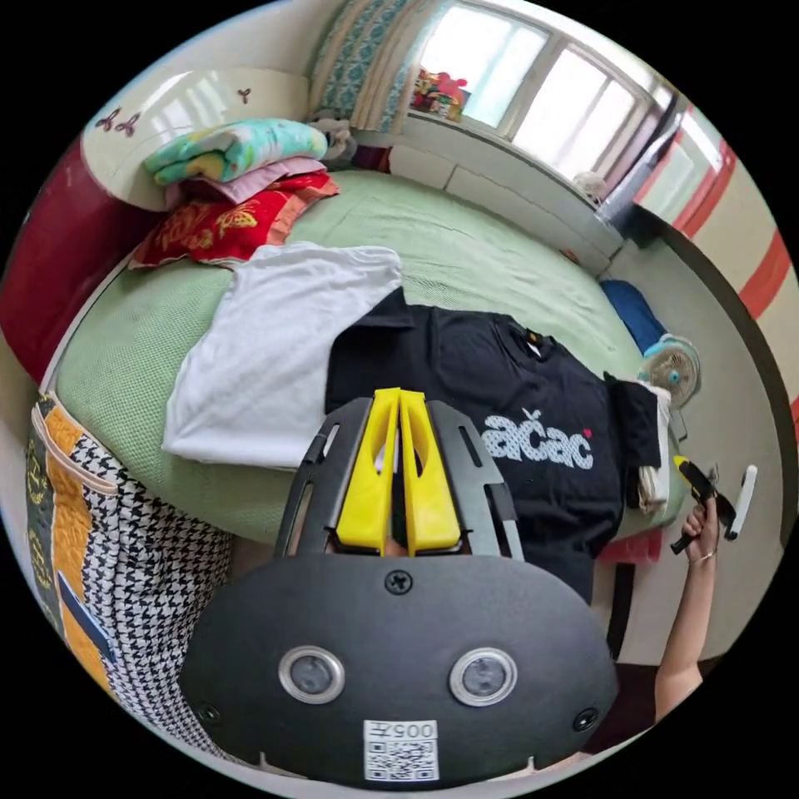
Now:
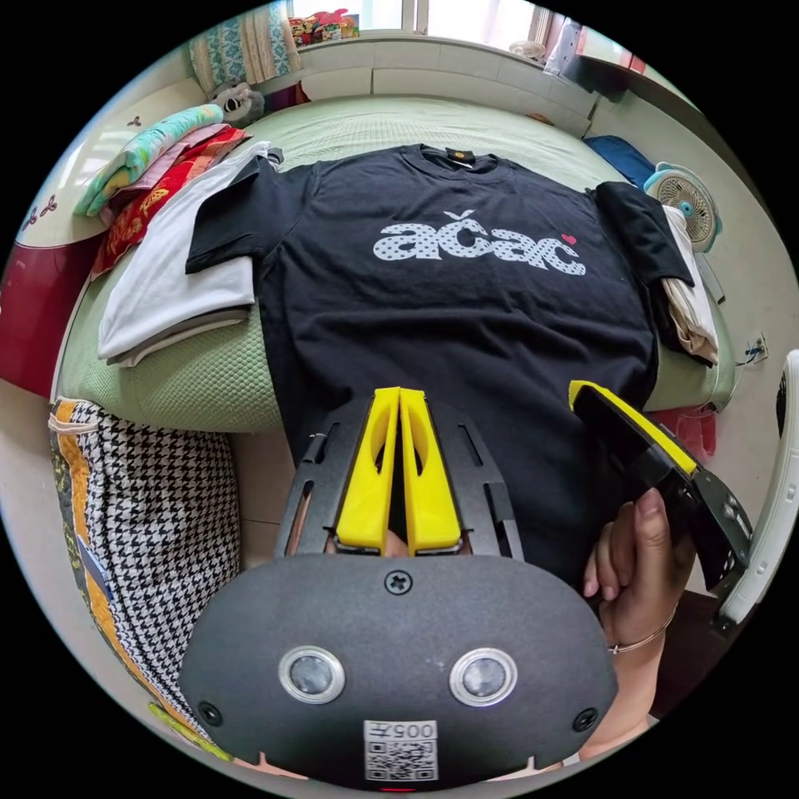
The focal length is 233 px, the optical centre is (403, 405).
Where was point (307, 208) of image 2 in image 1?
[432, 374]
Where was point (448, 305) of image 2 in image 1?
[522, 501]
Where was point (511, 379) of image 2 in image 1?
[545, 549]
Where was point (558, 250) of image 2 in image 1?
[580, 446]
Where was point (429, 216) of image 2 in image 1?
[513, 412]
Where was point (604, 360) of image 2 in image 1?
[590, 526]
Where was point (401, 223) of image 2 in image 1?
[497, 416]
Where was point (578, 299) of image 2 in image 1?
[585, 488]
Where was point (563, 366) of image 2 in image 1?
[570, 537]
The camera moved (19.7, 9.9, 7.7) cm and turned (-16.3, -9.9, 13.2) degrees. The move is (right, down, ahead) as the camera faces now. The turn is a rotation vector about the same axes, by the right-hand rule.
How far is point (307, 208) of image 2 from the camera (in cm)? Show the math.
Same point in image 1: (432, 374)
Lens distortion: too large to triangulate
Depth ~ 22.3 cm
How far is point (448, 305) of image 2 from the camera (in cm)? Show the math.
Same point in image 1: (522, 501)
Lens distortion: too large to triangulate
Depth ~ 20.2 cm
